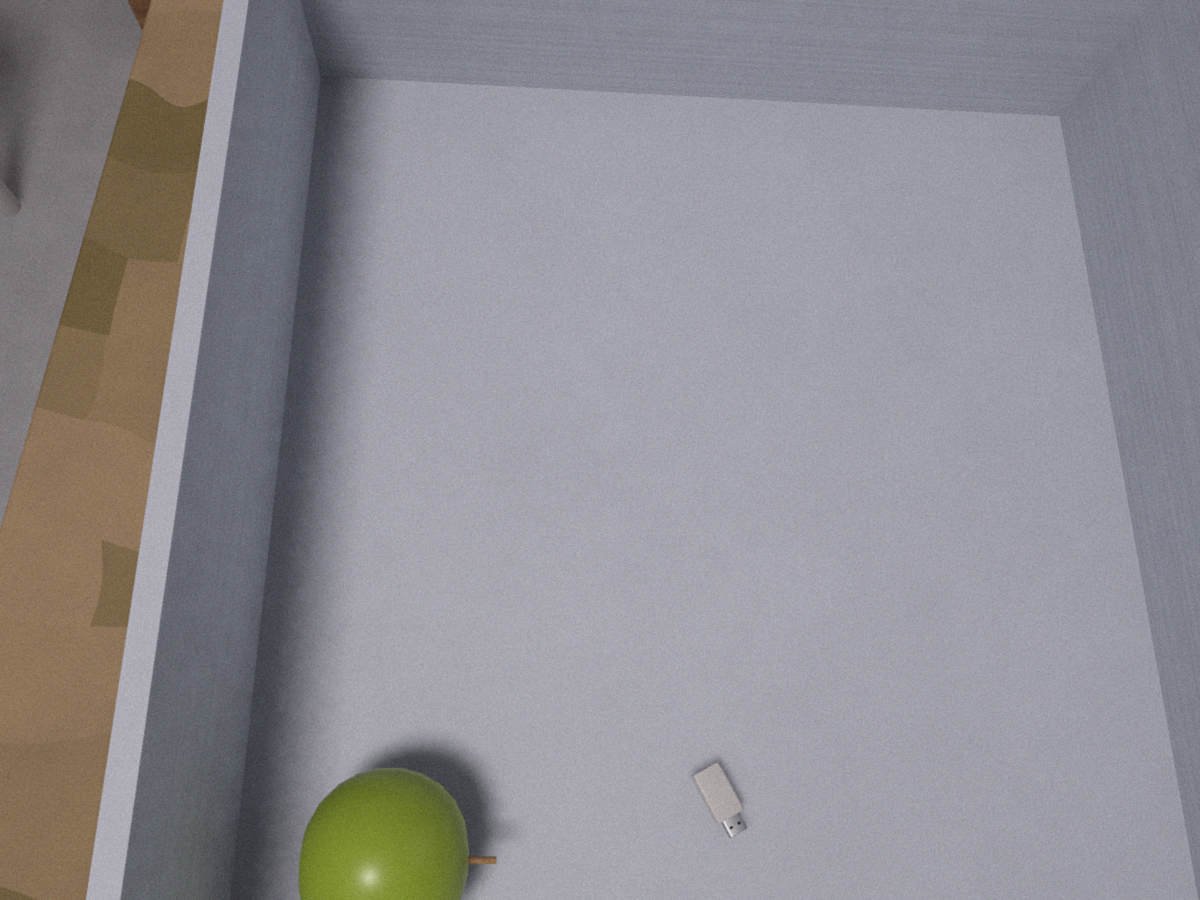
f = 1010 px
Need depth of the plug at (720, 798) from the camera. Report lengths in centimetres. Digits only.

39.8

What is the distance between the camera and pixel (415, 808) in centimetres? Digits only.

34.4

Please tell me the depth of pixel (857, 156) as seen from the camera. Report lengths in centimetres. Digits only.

51.3

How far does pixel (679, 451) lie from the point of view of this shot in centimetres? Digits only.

45.3

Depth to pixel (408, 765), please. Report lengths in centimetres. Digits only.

40.0

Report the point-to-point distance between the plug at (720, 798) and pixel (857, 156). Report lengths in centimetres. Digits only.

32.0

